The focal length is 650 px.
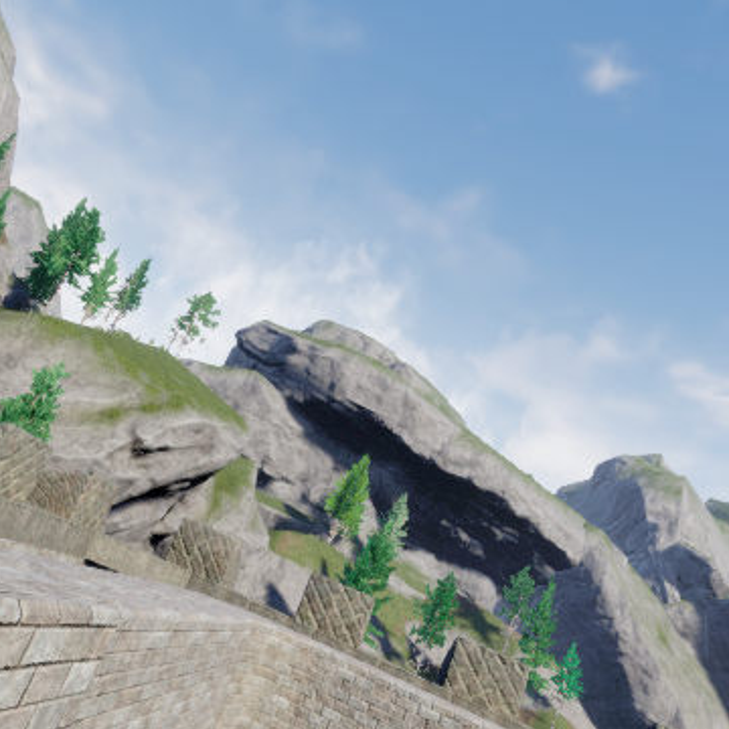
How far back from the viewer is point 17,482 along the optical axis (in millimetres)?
9080

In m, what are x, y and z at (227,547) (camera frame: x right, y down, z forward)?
(-2.96, 3.88, 13.31)

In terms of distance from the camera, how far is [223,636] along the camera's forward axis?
637 cm

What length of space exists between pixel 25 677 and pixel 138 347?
5816 cm

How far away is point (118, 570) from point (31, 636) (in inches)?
397

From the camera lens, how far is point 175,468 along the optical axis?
1934 inches

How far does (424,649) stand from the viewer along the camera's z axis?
73.2 meters

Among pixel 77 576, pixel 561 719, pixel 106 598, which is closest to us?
pixel 106 598

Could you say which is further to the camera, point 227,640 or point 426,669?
point 426,669

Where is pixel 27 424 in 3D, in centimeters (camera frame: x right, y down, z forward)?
(-781, 139, 1383)

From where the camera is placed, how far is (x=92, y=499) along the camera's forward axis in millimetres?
11544

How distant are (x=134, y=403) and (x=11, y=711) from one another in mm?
47307

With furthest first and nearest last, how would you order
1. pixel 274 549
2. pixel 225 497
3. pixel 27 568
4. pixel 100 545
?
pixel 274 549
pixel 225 497
pixel 100 545
pixel 27 568

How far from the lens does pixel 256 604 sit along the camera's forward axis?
41.2ft

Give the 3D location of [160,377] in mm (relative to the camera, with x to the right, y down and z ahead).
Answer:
(-17448, 1147, 52611)

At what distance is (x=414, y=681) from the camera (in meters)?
12.1

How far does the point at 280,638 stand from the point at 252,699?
2.68ft

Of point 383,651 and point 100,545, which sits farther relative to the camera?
point 383,651

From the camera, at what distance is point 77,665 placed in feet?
10.5

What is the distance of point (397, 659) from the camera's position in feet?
248

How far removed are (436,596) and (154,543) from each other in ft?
111

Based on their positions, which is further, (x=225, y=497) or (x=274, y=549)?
(x=274, y=549)

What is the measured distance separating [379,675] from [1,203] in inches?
2579
